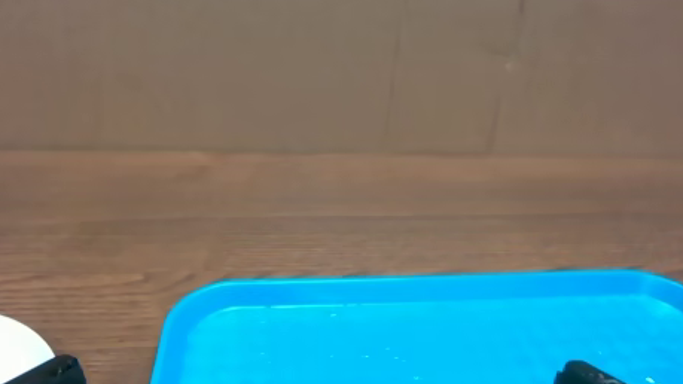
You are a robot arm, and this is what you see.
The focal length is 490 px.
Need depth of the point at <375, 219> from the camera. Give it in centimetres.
47.6 centimetres.
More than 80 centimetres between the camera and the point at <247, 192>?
No.
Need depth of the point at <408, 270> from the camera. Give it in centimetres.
40.5 centimetres.
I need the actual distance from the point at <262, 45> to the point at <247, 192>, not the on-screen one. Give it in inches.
6.8 inches.
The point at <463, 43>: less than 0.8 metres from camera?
Yes.
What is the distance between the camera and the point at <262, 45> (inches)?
21.6 inches.
